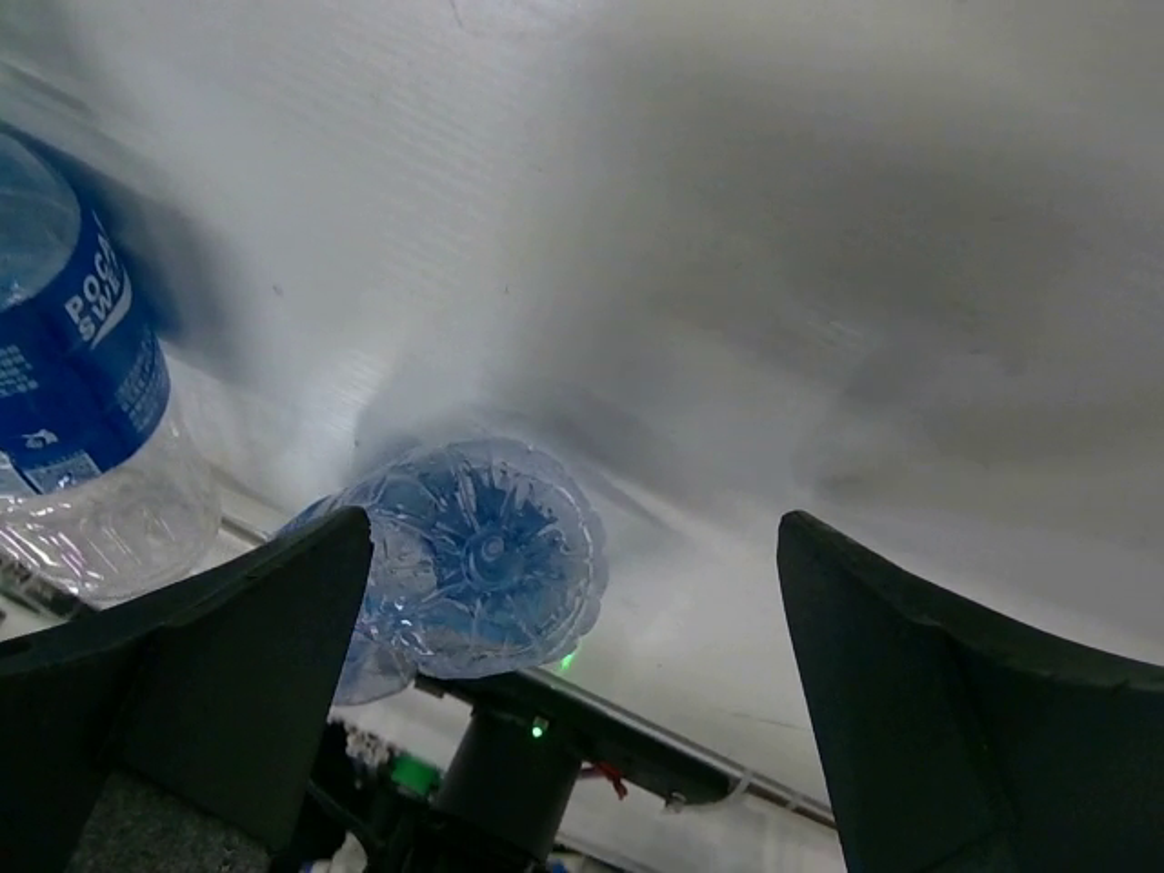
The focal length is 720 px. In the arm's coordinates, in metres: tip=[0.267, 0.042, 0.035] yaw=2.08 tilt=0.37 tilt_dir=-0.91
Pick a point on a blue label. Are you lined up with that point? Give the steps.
Blue label: pixel (82, 364)
Spot straight below the gripper: (612, 432)
Error right in the picture ≈ -0.116 m
Error up in the picture ≈ 0.011 m
Picture right, in the arm's axes = (cos(yaw), sin(yaw)) = (cos(2.08), sin(2.08)) = (-0.487, 0.873)
Picture up, in the arm's axes = (-sin(yaw), cos(yaw)) = (-0.873, -0.487)
Move = error right × picture right + error up × picture up = -0.116 × (-0.487, 0.873) + 0.011 × (-0.873, -0.487) = (0.047, -0.107) m
Target = tip + move = (0.267, 0.042) + (0.047, -0.107) = (0.314, -0.065) m
Distance to move = √(0.047² + (-0.107)²) = 0.117 m
Lined up (within 0.02 m)? 0.117 ≥ 0.02, so no
